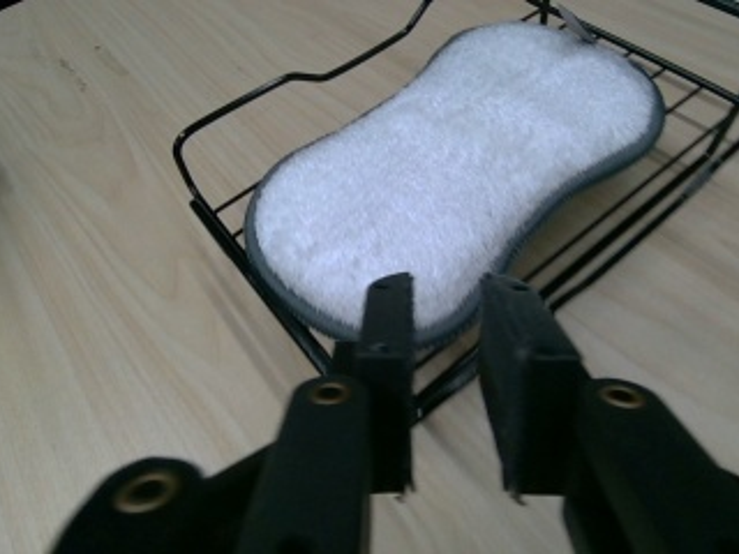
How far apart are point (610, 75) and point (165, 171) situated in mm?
220

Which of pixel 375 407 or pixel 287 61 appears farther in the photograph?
pixel 287 61

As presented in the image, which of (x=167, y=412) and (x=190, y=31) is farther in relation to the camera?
(x=190, y=31)

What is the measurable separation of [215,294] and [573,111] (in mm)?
164

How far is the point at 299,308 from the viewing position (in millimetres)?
159

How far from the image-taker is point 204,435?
0.624ft

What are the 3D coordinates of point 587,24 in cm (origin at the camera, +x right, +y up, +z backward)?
(12.1, 14.0, -27.1)

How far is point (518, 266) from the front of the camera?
206mm

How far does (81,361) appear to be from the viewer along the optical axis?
217 mm

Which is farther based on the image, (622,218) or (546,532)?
(622,218)

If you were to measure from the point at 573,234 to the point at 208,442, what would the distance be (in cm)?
16.8

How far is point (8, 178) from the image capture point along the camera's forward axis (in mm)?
292

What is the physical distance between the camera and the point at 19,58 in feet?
1.190

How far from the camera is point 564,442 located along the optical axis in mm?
73

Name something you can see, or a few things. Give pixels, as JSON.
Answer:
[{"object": "sponge", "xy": [451, 162]}]

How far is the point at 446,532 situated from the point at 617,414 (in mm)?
115

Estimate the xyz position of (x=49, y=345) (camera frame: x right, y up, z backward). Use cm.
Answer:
(-13.8, -3.0, -22.4)

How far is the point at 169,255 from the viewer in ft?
0.789
